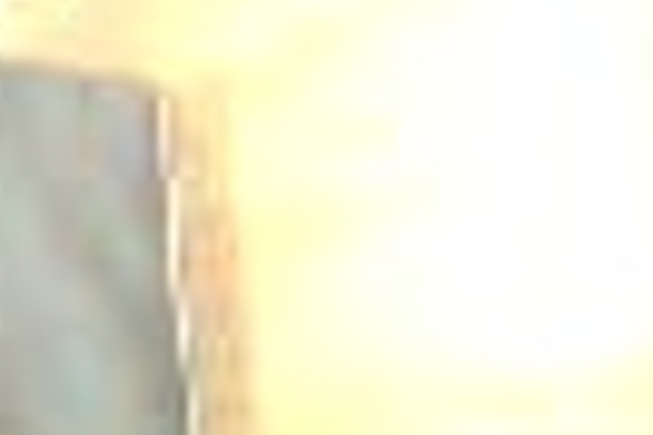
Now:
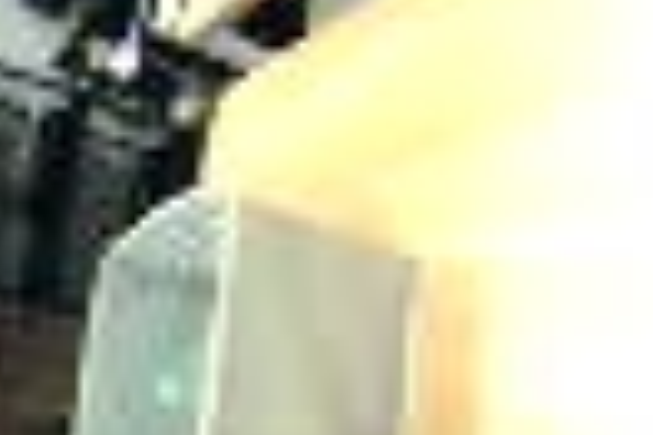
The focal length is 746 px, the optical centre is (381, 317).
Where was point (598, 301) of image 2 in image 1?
[329, 70]
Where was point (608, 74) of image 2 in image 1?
out of view
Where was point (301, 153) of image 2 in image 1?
[58, 27]
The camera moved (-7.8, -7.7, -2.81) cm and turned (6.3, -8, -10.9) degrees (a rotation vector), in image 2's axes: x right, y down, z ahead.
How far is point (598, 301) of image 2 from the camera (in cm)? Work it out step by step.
Same point in image 1: (329, 70)
Lens distortion: too large to triangulate
Estimated depth ≈ 42.5 cm
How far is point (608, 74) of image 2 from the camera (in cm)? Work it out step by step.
Same point in image 1: out of view, so can't triangulate
Estimated depth ≈ 44.9 cm
